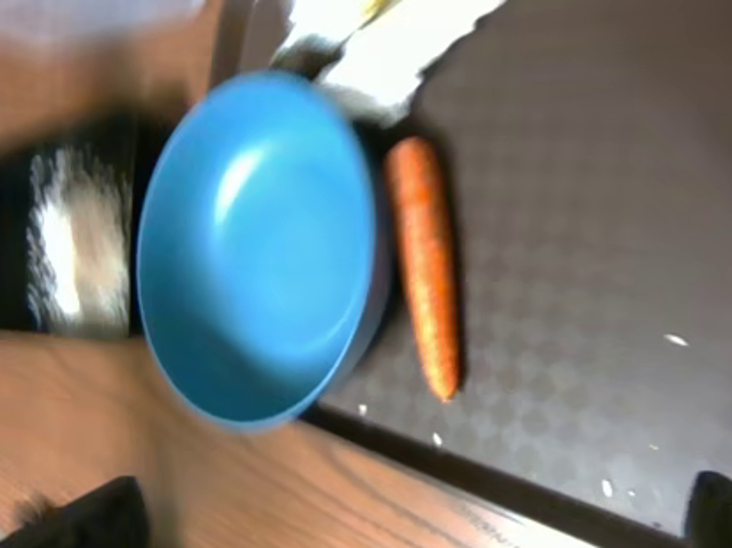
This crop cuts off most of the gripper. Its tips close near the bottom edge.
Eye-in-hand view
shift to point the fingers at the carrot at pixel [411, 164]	right by 0.3 centimeters; up by 1.9 centimeters
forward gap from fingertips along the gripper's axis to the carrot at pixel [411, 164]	22.8 centimeters
